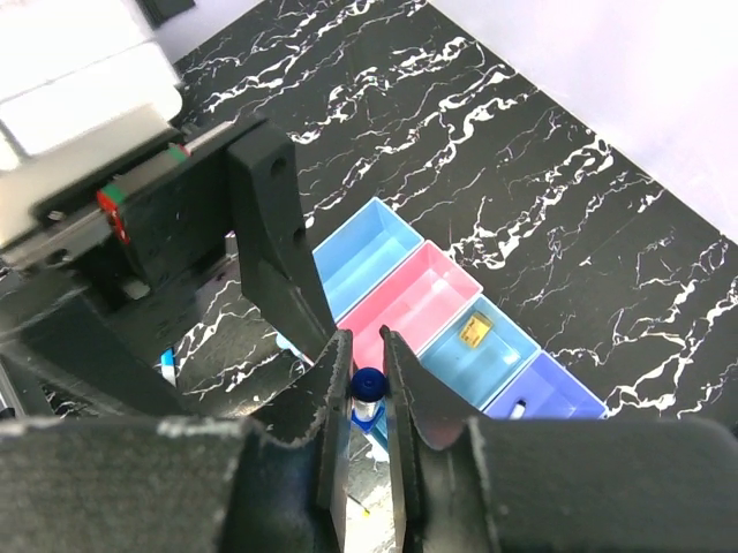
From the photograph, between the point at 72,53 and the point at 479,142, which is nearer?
the point at 72,53

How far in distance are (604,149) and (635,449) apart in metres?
0.590

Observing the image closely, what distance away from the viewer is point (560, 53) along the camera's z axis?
50.7 cm

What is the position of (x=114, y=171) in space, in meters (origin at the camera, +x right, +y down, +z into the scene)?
(-0.075, -0.032, 0.131)

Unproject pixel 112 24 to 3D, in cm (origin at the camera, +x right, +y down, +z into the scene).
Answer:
(-5.1, -5.0, 8.7)

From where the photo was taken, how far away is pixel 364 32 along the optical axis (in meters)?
0.633

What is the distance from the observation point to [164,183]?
13.3 cm

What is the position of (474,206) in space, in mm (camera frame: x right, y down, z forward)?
(119, -88, 532)

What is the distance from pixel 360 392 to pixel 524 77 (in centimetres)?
57.8

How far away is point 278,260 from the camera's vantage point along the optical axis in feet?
0.562

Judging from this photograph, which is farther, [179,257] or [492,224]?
[492,224]

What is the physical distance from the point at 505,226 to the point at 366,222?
16.3cm

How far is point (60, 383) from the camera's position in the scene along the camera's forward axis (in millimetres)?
123

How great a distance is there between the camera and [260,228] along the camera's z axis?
0.163 metres

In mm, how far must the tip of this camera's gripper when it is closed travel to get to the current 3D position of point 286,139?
72

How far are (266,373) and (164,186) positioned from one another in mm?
392

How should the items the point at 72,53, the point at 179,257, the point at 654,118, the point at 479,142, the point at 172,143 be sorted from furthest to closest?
the point at 479,142
the point at 654,118
the point at 179,257
the point at 172,143
the point at 72,53

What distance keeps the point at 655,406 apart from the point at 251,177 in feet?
1.521

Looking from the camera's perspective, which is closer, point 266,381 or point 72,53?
point 72,53

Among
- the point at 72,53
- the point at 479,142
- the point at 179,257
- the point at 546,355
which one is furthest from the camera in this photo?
the point at 479,142

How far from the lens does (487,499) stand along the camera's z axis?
0.033m

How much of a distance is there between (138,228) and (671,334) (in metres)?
0.505

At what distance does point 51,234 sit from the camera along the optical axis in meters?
0.124

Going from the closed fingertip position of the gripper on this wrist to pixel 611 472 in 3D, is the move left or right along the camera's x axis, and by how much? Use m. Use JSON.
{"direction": "right", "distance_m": 0.018}

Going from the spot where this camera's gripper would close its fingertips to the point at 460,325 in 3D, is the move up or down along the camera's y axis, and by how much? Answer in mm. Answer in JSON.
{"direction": "down", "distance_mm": 26}

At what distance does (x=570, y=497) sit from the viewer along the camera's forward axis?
30 millimetres

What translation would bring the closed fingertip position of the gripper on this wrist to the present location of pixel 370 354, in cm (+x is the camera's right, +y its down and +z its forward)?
(-0.1, 6.0, 34.1)
